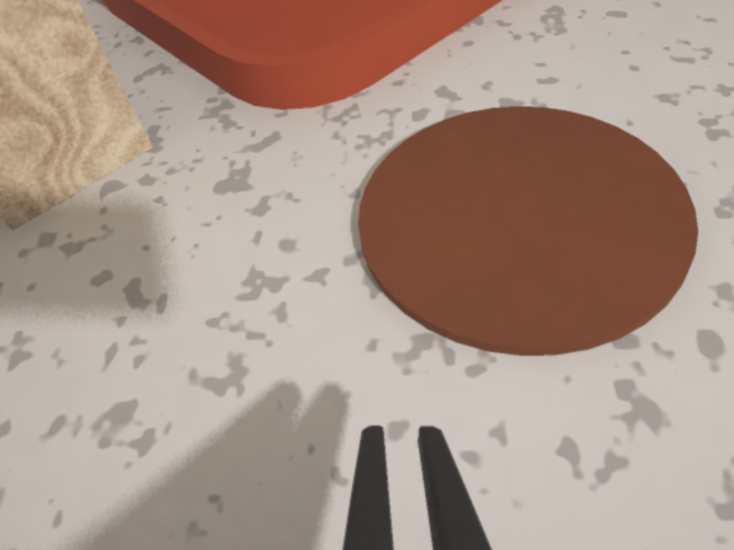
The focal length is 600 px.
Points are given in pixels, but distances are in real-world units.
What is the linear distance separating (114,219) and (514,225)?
0.130 meters

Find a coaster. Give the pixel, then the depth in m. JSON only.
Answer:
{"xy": [528, 230], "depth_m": 0.171}

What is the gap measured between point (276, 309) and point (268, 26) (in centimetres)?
15.0

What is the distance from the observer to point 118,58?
26.6 centimetres

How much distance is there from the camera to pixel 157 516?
0.453 ft

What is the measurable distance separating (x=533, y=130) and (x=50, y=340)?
0.162 metres

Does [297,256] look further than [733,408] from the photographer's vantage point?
Yes

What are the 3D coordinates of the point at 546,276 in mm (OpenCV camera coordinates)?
(48, 0, 161)

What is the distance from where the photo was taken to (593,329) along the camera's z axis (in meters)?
0.149

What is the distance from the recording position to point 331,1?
268 mm

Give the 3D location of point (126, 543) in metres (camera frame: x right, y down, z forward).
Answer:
(-0.054, 0.060, 0.135)

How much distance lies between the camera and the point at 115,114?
0.676 ft

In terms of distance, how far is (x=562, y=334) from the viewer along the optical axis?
149 millimetres

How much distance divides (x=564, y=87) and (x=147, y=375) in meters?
0.169

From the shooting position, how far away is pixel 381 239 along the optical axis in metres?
0.176

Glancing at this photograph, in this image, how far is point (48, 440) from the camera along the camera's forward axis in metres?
0.153

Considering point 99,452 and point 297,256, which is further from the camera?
point 297,256
